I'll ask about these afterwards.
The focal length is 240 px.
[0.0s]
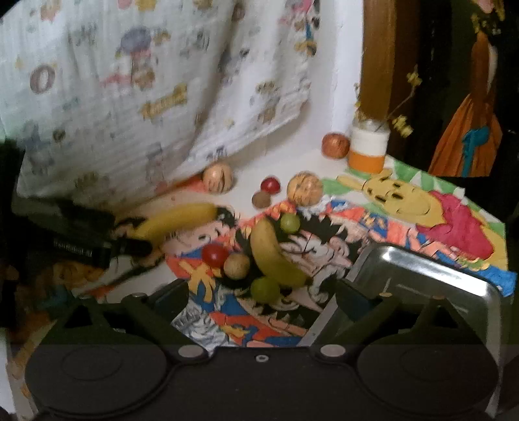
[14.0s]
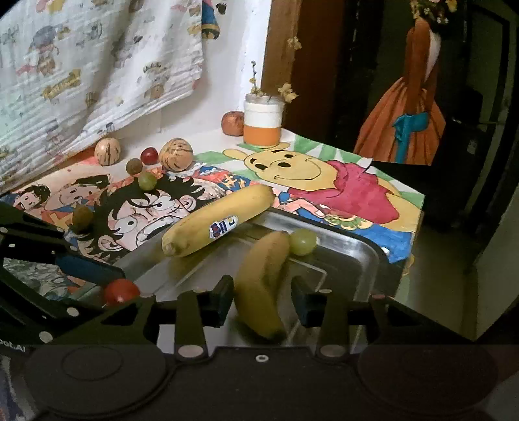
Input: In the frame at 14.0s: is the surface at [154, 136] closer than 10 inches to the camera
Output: No
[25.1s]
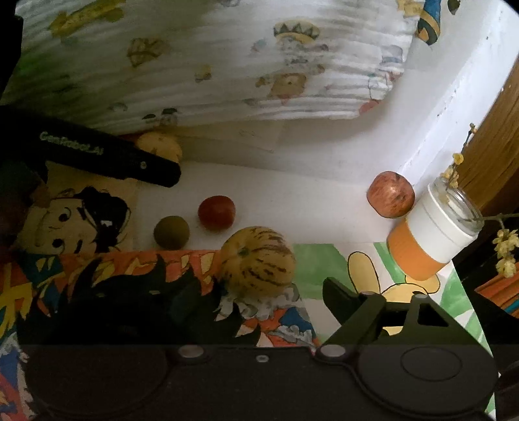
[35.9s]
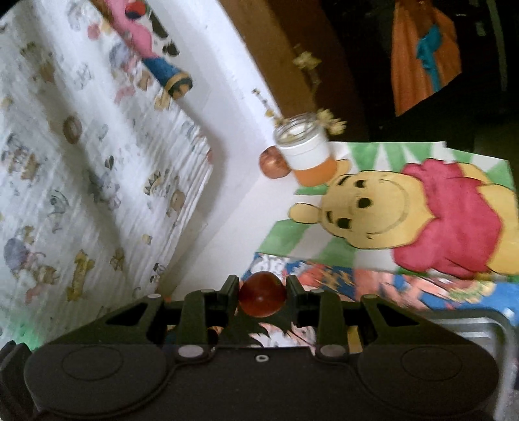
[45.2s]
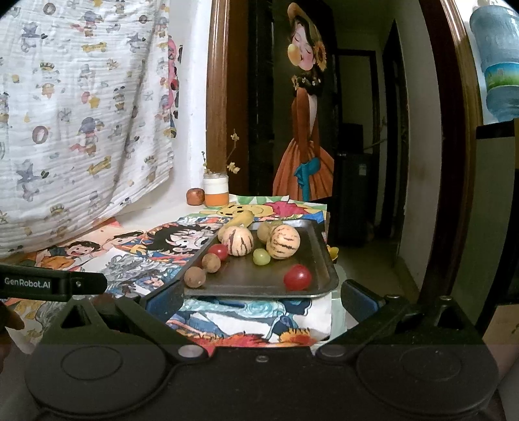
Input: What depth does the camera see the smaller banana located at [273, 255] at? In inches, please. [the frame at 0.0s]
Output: 9.6 inches
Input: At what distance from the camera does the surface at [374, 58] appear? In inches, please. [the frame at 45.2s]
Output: 79.5 inches
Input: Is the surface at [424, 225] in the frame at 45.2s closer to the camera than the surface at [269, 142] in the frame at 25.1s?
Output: No
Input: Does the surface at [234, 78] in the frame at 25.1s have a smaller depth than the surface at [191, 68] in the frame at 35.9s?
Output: Yes
